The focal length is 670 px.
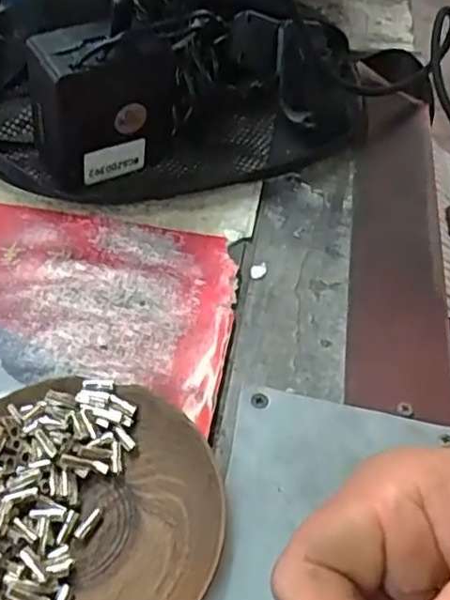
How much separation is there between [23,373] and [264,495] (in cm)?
12.4

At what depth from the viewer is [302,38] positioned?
1.363 feet

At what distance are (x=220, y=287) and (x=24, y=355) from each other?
104mm

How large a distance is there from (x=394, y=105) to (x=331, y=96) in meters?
0.07

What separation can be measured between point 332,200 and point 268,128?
0.232 ft

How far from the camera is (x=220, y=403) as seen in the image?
309mm

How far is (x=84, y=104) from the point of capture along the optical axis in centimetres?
35.0

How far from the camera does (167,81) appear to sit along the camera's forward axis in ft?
1.22

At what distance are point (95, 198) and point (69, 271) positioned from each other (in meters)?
0.06

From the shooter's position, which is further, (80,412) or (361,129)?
(361,129)

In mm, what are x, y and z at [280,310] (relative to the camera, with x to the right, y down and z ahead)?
(28, 5, 345)

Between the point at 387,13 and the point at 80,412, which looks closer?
the point at 80,412

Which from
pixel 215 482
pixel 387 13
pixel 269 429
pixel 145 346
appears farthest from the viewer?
pixel 387 13

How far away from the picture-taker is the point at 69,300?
13.38 inches

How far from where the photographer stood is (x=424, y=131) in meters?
0.45

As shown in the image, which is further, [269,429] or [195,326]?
[195,326]

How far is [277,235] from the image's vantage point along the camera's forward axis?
1.245 ft

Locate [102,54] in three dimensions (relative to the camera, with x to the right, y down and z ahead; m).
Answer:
(-0.064, -0.129, 0.342)

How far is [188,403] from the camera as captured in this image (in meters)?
0.30

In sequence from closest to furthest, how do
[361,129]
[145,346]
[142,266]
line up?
1. [145,346]
2. [142,266]
3. [361,129]

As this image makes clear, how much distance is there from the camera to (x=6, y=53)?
1.483 feet

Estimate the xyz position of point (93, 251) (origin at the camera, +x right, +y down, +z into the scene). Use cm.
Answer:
(-7.2, -2.7, 36.2)

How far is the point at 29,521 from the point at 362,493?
13.3 centimetres
